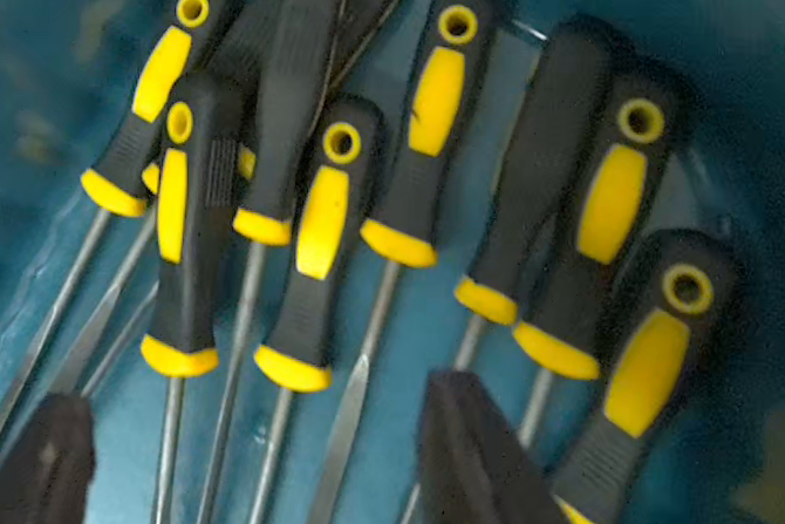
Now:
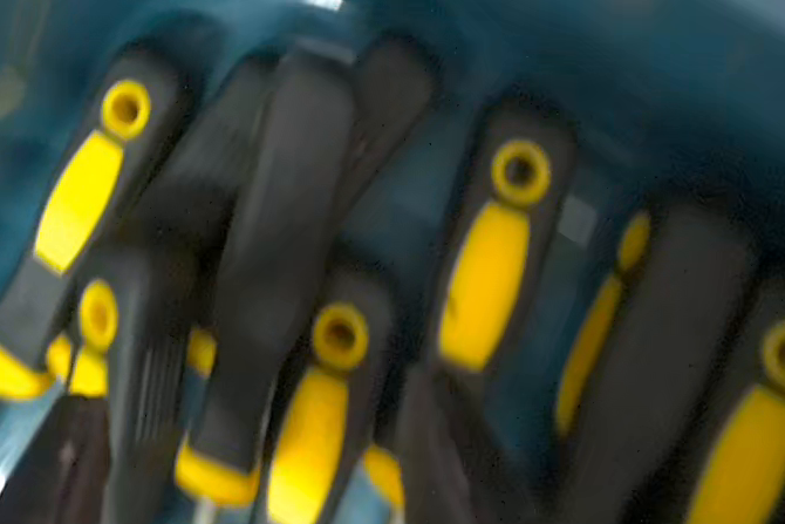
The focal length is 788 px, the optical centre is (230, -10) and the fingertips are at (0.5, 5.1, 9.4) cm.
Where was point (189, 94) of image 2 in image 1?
out of view
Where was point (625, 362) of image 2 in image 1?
[528, 137]
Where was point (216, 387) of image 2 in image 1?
[257, 178]
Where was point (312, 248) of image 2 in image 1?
[319, 73]
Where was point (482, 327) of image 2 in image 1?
[437, 127]
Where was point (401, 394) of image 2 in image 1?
[384, 181]
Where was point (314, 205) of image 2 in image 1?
[317, 38]
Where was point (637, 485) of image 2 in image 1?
[541, 221]
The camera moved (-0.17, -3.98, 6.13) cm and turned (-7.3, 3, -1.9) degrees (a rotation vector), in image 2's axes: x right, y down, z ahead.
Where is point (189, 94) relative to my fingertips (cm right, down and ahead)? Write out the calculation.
In image 1: out of view, so can't triangulate
Depth: about 13.6 cm
Right of the camera = (x - centre x) * depth / focal length = (189 - 230) * 13.6 / 788 = -0.7 cm
Down from the camera = (y - centre y) * depth / focal length = (94 - (-10)) * 13.6 / 788 = 1.8 cm
From the fingertips = (right, down, depth) - fingertips = (-0.7, 1.8, 13.6) - (0.5, 5.1, 9.4) = (-1.2, -3.3, 4.2) cm
Between the fingers? no
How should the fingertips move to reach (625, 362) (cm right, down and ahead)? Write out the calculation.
In image 1: (528, 137)
Lens distortion: small
Without the rotation = (528, 137) rotated by (7.3, -3, 1.9) degrees = (474, 42)
Disparity in y = 42 - 362 = -320 px
Pixels from centre = 42 - (-10) = 52 px
Depth = (focal length * move down - pixels from centre * move ahead) / disparity = (788 * (-3.98) - 52 * 6.13) / (-320) = (-3136.24 - 318.76) / (-320) = -3455 / (-320) = 10.8 cm
Right of the camera: about 5.4 cm
Down from the camera: about 4.8 cm
From the fingertips = (right, down, depth) - fingertips = (5.4, 4.8, 10.8) - (0.5, 5.1, 9.4) = (4.9, -0.3, 1.4) cm
Between the fingers? maybe
